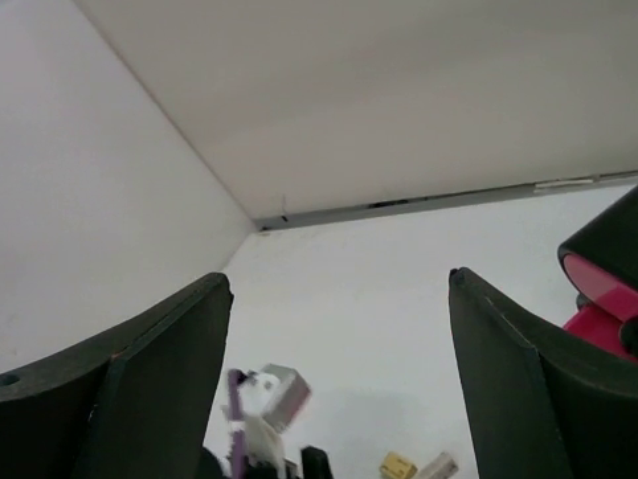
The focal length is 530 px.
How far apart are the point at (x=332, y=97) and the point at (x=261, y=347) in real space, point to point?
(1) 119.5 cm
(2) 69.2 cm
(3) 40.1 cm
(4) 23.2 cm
3
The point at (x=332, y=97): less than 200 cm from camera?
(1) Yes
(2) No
1
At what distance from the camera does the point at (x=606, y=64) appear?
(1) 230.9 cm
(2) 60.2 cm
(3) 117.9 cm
2
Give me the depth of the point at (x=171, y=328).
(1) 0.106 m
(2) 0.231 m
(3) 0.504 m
1
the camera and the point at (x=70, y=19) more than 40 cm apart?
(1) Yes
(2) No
1
